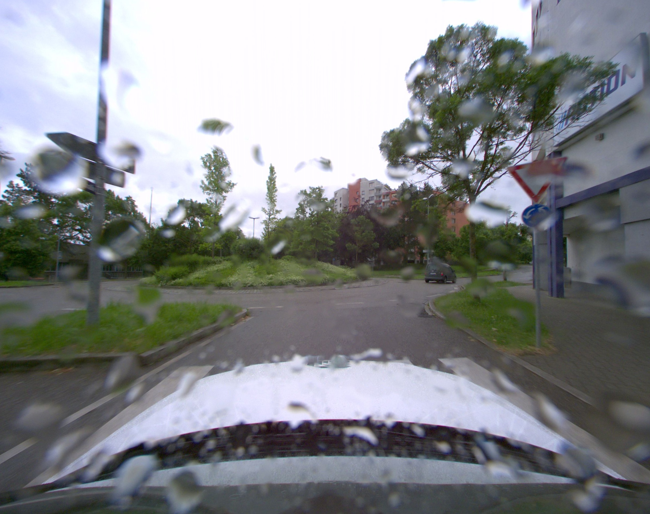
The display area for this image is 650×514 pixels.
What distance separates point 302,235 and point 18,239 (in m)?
30.5

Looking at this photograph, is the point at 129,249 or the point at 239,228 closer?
the point at 129,249

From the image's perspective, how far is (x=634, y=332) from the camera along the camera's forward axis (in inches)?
224

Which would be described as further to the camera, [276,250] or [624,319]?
[276,250]

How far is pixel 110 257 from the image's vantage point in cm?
3486

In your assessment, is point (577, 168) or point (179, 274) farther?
point (179, 274)

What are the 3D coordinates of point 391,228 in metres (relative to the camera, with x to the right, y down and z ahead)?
(15.59, -6.42, 60.50)

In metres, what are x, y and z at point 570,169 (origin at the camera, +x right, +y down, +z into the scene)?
(4.10, -1.44, 4.35)

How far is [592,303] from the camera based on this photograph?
10388 millimetres

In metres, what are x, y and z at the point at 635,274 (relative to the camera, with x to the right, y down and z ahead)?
(10.73, 0.60, 8.93)

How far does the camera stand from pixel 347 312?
7.97m

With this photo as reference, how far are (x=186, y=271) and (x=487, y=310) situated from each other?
58.3 ft

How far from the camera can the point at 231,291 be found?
13.9 m

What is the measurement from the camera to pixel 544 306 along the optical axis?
9225 millimetres

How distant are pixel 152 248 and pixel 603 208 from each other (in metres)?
50.5

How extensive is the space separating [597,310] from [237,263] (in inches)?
809

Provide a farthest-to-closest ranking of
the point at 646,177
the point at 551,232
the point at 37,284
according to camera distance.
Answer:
the point at 37,284, the point at 551,232, the point at 646,177

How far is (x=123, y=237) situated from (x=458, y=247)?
54.5m

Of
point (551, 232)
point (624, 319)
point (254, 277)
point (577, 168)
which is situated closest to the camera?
point (577, 168)

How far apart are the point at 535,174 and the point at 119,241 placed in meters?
45.6

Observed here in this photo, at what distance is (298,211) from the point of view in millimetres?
29697

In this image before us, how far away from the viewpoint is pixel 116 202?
30.0m

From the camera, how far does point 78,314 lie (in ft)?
17.5
